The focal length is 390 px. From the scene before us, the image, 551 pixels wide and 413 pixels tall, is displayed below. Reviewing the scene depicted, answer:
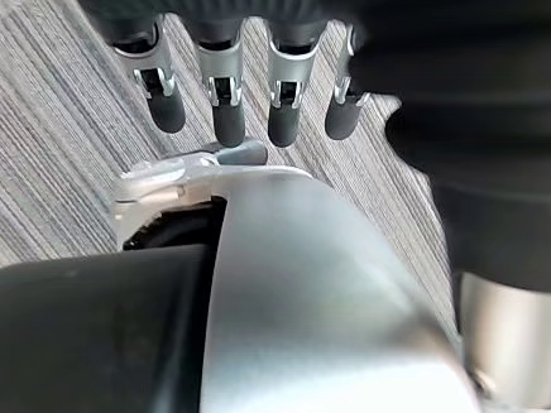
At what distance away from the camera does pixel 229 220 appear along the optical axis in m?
0.098

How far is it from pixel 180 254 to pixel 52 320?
0.027 m

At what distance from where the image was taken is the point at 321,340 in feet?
0.230

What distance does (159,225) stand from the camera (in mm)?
174

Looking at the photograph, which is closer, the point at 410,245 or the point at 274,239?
the point at 274,239

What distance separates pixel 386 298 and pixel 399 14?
0.172ft

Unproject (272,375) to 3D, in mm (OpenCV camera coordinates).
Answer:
(-1, 28, 64)

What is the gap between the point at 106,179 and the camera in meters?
0.622

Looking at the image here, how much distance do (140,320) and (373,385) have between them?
0.042 metres

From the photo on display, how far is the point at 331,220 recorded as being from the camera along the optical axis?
0.100 m

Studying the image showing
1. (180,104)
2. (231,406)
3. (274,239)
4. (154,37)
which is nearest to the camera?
(231,406)

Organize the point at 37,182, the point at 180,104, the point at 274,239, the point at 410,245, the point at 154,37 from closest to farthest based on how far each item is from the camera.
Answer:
the point at 274,239 < the point at 154,37 < the point at 180,104 < the point at 37,182 < the point at 410,245

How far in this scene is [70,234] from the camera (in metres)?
0.631

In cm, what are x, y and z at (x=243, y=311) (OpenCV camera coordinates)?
(-0.6, 1.9, 7.2)

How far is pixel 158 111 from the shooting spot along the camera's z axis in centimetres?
16.9

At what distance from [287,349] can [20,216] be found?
675mm

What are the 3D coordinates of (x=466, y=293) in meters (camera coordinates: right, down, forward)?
(0.036, 0.016, 0.073)

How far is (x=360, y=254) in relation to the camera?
9.0cm

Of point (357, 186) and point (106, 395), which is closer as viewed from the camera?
point (106, 395)

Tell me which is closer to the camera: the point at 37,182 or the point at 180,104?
the point at 180,104

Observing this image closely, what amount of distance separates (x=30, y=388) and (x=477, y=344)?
0.264 ft

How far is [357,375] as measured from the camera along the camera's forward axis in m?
0.067

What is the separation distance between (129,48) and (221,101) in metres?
0.057
